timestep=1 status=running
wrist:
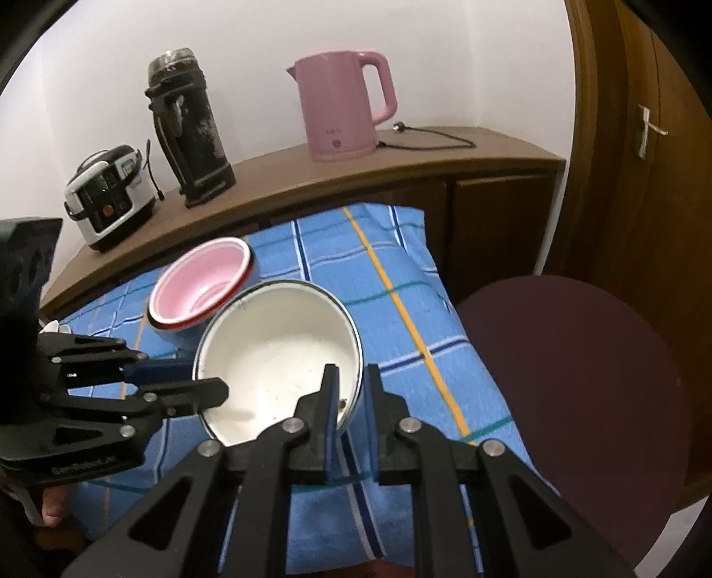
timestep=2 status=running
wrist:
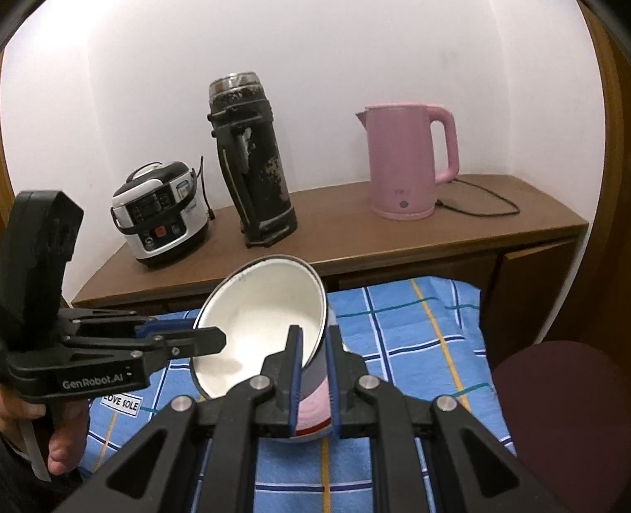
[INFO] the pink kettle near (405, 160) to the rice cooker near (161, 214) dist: 49.2 cm
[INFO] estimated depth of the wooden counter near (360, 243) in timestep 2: 43.7 cm
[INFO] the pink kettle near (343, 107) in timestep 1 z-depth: 41.4 cm
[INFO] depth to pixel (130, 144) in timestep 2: 62.3 cm
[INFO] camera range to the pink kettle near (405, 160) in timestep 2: 43.2 cm
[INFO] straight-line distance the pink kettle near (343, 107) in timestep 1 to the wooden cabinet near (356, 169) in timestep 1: 14.4 cm
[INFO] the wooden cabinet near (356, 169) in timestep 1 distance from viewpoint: 42.1 cm
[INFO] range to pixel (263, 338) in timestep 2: 17.4 cm
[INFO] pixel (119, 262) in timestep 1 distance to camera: 38.2 cm
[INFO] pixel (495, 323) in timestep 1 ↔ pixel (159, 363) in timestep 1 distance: 42.3 cm
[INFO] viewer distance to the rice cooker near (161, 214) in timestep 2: 44.4 cm
